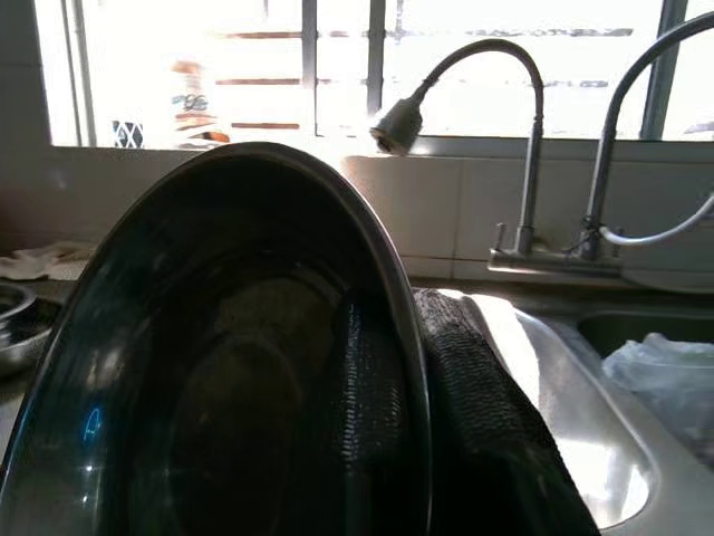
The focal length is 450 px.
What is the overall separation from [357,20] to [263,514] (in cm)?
78.5

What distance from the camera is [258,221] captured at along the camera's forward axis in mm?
149

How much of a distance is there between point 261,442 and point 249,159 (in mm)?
87

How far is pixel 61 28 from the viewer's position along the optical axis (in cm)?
80.8

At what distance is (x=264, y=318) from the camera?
0.512ft

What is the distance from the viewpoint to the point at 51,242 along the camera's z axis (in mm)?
850

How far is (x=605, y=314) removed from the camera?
614mm

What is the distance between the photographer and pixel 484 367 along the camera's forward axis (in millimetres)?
67

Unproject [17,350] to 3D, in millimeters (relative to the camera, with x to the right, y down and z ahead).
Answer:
(-275, 72, 369)

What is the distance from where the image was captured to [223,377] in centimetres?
16.1

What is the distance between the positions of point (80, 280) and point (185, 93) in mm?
786

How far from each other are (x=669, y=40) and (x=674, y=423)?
0.410 metres

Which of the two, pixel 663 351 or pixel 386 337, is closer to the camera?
pixel 386 337

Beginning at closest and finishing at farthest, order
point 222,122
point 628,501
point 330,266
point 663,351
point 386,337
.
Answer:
point 386,337 < point 330,266 < point 628,501 < point 663,351 < point 222,122

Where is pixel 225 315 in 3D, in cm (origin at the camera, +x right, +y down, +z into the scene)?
(-4.8, 2.0, 16.6)

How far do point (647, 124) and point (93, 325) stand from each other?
2.710 ft

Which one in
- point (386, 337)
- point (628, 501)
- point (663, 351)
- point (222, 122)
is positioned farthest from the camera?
point (222, 122)

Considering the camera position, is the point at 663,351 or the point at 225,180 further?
the point at 663,351

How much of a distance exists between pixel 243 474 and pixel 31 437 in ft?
0.234

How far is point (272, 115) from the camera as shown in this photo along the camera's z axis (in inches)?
32.65

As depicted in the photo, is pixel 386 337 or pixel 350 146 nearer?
pixel 386 337

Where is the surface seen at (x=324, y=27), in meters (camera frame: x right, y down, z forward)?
(-0.054, -0.397, 0.769)

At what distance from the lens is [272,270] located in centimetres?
15.6
